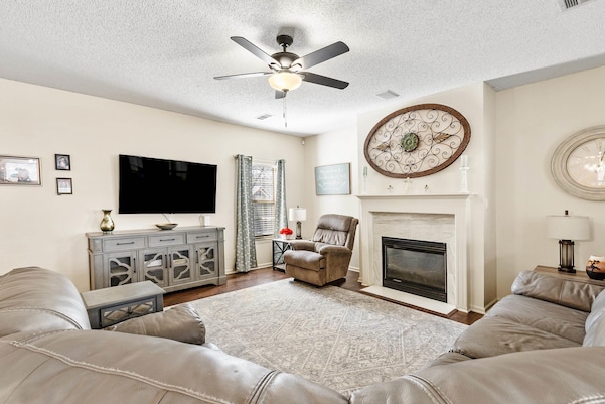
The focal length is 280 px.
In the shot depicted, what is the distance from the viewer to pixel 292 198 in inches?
239

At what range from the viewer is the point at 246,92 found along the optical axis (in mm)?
3546

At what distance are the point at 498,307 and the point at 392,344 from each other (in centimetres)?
93

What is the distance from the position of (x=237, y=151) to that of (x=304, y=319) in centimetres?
336

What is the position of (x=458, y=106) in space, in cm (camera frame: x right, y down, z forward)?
(197, -121, 349)

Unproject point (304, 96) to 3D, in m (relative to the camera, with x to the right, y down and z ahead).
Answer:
(0.03, -1.42, 3.72)

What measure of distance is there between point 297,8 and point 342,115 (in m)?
2.67

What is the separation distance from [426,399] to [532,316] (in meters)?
2.05

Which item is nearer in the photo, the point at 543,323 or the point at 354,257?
the point at 543,323

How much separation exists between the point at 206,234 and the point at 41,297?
339 centimetres

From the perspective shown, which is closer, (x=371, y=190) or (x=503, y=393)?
(x=503, y=393)

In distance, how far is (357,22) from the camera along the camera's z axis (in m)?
2.20

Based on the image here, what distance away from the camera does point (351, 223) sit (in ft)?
15.2

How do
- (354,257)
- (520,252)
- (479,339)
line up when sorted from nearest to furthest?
(479,339) → (520,252) → (354,257)

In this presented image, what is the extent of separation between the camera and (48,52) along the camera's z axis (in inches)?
103

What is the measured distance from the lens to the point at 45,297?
3.40 ft

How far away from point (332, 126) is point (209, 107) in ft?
7.44

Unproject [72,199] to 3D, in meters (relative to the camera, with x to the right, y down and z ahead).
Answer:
(-2.99, -0.02, 3.61)

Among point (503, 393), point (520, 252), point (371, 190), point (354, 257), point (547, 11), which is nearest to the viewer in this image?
point (503, 393)

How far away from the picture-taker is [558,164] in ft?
10.3

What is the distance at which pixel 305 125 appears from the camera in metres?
5.18

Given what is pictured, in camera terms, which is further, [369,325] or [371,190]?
[371,190]

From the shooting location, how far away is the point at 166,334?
134 cm
